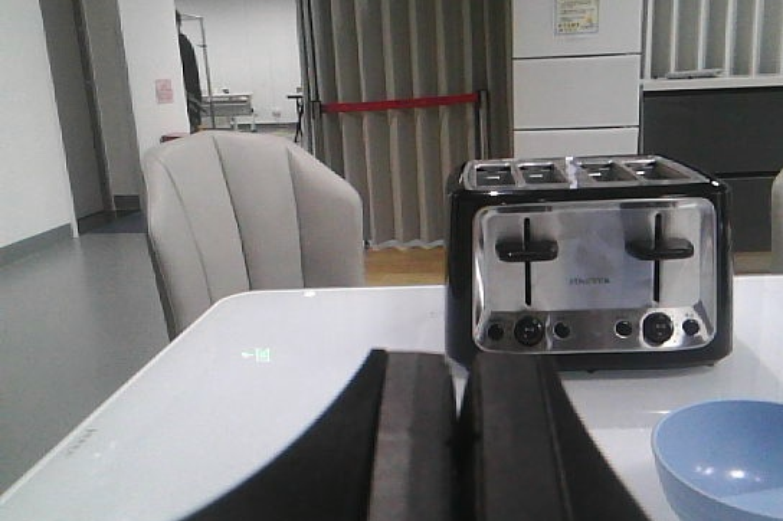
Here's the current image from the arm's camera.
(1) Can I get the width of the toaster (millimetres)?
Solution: 253 mm
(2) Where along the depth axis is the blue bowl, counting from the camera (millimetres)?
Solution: 453 mm
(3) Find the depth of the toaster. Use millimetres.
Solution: 629 mm
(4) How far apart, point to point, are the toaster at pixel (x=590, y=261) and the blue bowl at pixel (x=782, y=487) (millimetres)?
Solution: 241 mm
